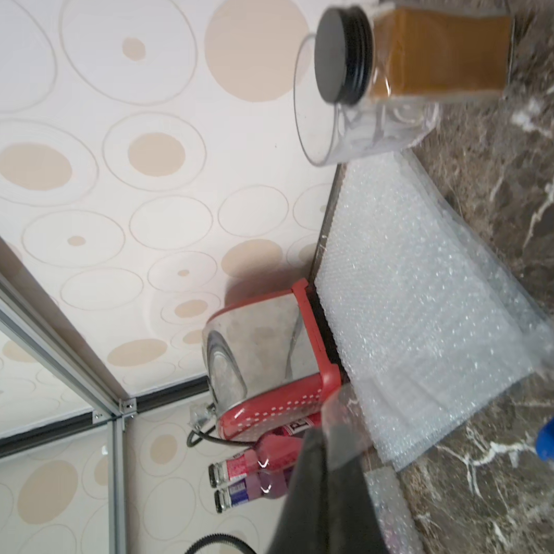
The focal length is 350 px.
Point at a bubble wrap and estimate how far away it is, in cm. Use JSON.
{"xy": [439, 327], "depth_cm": 29.7}
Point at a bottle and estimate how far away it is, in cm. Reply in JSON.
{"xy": [262, 485], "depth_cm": 52.1}
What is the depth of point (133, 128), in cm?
35.9
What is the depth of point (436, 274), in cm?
28.8
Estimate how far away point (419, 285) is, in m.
0.31
